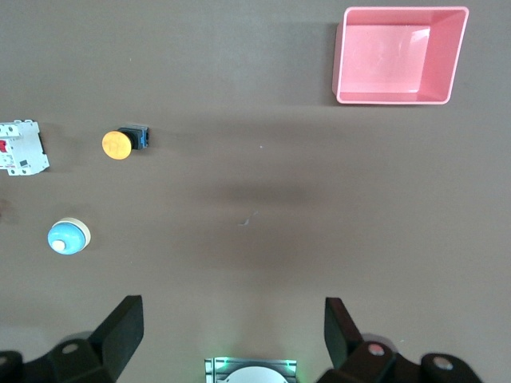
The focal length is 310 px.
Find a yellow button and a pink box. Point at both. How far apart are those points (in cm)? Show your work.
Yellow button: at (116, 141), depth ≈ 41.5 cm
Pink box: at (396, 52), depth ≈ 43.5 cm
Difference in the image plane ≈ 41.0 cm
Depth difference = 43.5 − 41.5 = 2.0 cm
Distance = √(difference in the image plane² + depth difference²) = √(41.0² + 2.0²) = 41.0 cm
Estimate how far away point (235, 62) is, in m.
0.446
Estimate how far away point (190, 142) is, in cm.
49.0
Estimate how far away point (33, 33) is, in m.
0.436
